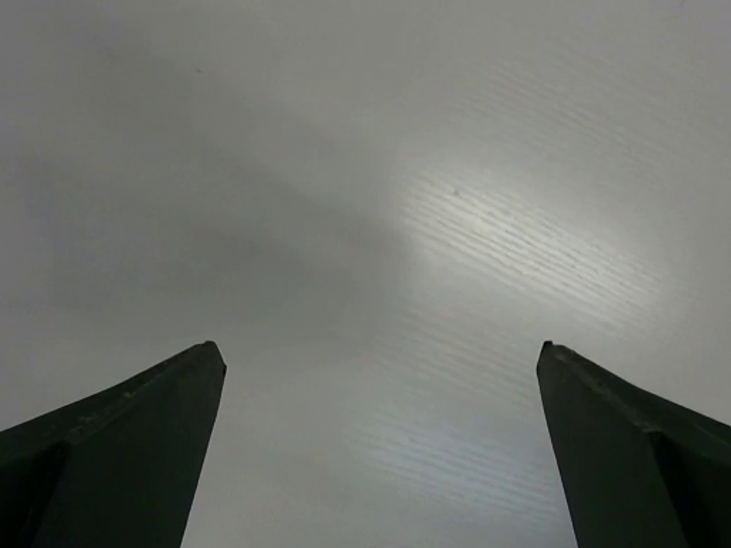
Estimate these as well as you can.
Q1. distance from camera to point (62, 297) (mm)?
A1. Point (62, 297) sits about 247 millimetres away.

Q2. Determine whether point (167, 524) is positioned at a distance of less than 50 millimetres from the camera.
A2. Nope

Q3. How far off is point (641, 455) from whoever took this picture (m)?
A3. Depth: 0.08 metres.

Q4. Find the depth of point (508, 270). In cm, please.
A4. It's about 26 centimetres away.

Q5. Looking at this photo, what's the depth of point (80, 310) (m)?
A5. I'd estimate 0.25 metres.

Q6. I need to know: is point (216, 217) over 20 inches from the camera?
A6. Nope

